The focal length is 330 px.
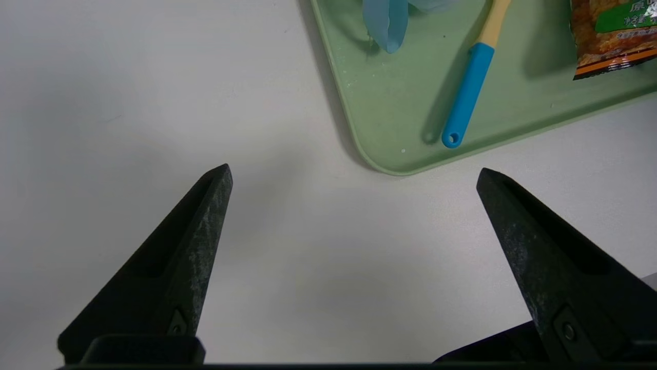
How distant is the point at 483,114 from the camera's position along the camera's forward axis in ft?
0.79

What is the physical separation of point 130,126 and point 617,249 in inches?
14.81

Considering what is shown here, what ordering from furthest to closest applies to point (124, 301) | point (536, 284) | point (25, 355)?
1. point (25, 355)
2. point (536, 284)
3. point (124, 301)

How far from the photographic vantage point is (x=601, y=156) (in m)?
0.26

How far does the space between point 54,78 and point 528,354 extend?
391 mm

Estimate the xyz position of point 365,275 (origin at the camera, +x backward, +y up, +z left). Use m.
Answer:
(-0.240, -0.064, -0.027)

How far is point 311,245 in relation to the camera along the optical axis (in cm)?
23.4

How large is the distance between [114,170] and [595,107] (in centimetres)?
35.1

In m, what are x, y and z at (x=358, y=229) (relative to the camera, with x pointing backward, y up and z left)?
(-0.237, -0.030, -0.022)

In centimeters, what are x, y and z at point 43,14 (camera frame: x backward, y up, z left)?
(-20.7, 10.9, 17.9)

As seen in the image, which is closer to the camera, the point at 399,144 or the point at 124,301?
the point at 124,301

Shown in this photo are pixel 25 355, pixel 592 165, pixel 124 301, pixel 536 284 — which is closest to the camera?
pixel 124 301

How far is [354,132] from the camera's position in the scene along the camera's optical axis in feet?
0.73

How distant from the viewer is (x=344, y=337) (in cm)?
24.1

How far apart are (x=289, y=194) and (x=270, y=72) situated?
0.08m

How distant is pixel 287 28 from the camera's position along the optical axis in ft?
0.73

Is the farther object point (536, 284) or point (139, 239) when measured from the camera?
point (139, 239)

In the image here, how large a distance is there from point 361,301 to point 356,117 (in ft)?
0.43

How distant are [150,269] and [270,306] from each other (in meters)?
0.17

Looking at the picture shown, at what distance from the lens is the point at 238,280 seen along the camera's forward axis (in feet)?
0.75

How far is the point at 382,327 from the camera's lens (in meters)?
0.24

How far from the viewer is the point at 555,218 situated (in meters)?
0.09
